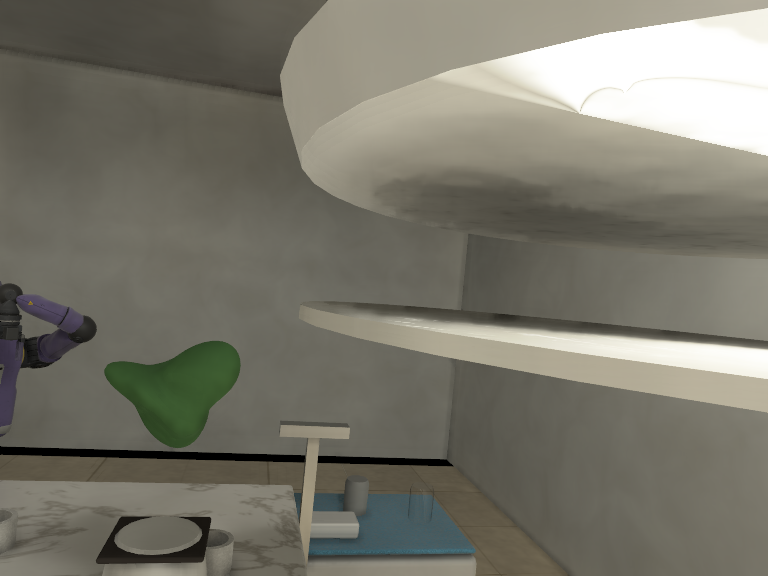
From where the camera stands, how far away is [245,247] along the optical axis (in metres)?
4.606

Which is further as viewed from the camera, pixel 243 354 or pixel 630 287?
pixel 243 354

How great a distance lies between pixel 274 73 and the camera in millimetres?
4142

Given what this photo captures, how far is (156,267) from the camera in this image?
4.452 metres

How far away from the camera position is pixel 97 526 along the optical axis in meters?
1.241

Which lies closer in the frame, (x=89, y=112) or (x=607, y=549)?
(x=607, y=549)

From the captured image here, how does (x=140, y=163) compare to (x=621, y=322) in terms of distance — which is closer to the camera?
(x=621, y=322)

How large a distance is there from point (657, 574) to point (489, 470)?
1771mm

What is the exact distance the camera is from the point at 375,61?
10.46 inches

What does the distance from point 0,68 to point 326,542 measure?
4298 millimetres

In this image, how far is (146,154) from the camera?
14.511 feet

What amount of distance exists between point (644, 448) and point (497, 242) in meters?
2.158

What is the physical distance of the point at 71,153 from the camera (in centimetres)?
430.1

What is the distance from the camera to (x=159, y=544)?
903 mm

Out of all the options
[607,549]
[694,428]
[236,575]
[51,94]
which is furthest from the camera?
[51,94]

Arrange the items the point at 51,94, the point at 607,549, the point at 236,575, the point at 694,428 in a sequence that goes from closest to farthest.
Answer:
the point at 236,575 → the point at 694,428 → the point at 607,549 → the point at 51,94

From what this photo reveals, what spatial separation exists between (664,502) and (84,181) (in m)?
4.410

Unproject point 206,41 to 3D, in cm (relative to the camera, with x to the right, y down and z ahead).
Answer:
(-118.2, -164.2, 369.2)

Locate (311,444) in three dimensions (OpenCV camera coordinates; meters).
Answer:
(-0.253, 0.546, 1.934)

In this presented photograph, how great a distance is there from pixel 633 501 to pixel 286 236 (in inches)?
126.53

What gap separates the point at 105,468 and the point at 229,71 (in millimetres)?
3054

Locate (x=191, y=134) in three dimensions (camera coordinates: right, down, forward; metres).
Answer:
(-1.561, -1.245, 4.497)

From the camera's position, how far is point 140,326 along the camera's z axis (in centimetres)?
443.2
